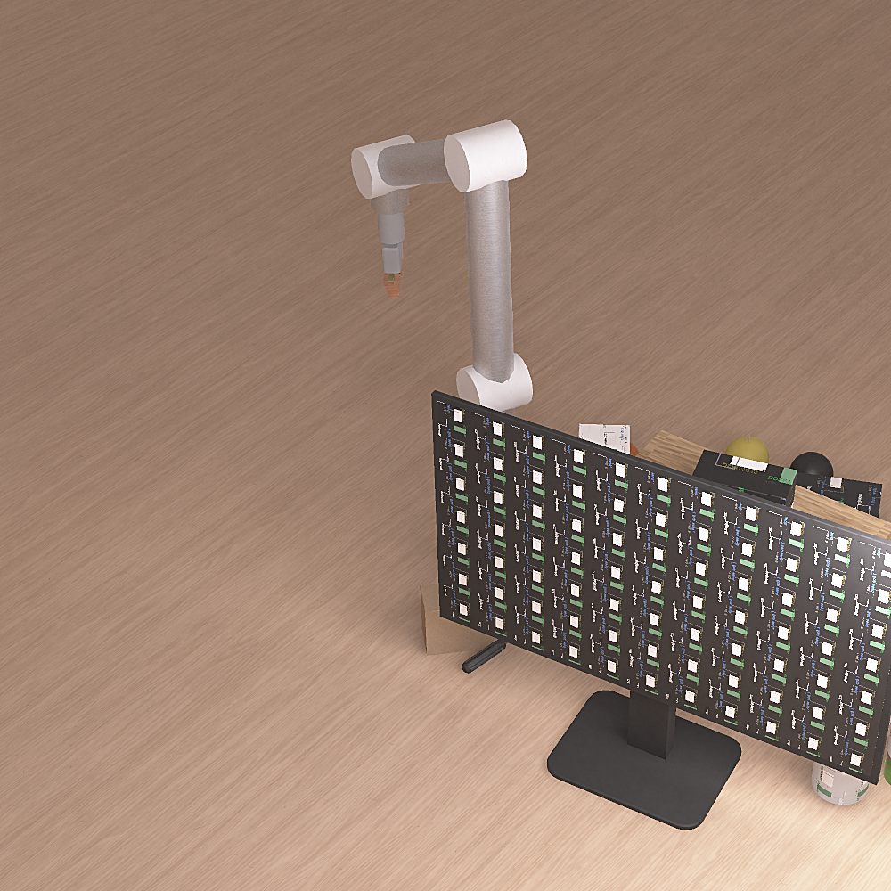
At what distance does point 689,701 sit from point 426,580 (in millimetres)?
531

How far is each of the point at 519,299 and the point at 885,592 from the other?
1.336 m

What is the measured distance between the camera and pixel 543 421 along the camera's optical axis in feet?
9.837

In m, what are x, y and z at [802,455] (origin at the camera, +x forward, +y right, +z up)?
(2.818, 0.542, -0.016)

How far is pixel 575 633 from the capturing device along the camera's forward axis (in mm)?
2357

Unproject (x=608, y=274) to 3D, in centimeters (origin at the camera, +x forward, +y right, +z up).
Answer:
(332.3, 29.3, 30.6)

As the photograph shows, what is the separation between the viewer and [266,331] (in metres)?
3.213

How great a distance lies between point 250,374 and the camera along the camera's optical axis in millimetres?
3118

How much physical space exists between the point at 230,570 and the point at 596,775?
0.661m

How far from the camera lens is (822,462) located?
280.3 cm

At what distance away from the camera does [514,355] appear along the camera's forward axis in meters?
2.822

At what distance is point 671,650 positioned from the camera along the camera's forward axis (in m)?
2.283

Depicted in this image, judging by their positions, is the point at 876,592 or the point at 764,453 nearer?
the point at 876,592

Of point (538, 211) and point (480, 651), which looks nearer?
point (480, 651)

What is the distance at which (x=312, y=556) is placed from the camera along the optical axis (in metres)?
2.762

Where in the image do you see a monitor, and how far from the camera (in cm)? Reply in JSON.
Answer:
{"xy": [663, 608], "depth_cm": 224.8}

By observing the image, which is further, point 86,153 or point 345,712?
point 86,153

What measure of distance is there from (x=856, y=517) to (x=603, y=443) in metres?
0.372
